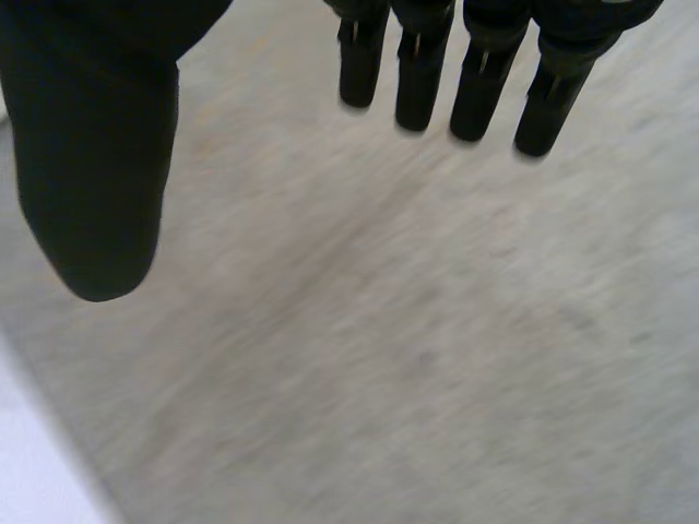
the spot at pixel (x=291, y=287) camera depth (inches): 22
direct distance the spot at pixel (x=291, y=287)–the spot at pixel (x=96, y=322) (inches): 11
the spot at pixel (x=659, y=247) observed depth (inches): 21
d(the spot at pixel (x=659, y=247), the spot at pixel (x=658, y=472)) (inches): 10
the spot at pixel (x=353, y=381) z-depth (inches): 21
larger camera distance the spot at pixel (x=226, y=493) or the spot at pixel (x=96, y=322): spot at pixel (x=96, y=322)
Euclidean distance the spot at pixel (x=353, y=381) to the spot at pixel (x=650, y=346) (inches): 14
the spot at pixel (x=650, y=346) camera range (inches): 19
